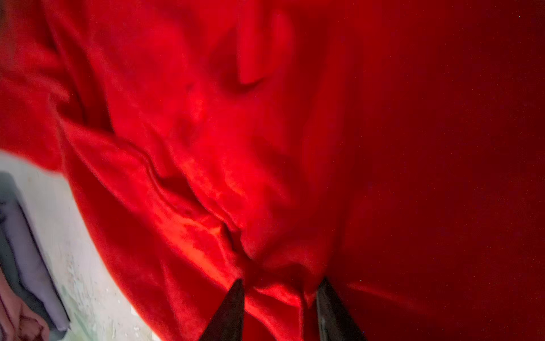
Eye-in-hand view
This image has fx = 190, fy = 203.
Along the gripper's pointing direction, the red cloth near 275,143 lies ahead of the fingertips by 16 mm.
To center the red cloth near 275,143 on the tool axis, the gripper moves 0 mm to the left and 63 mm up.
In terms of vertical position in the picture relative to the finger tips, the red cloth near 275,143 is further up.
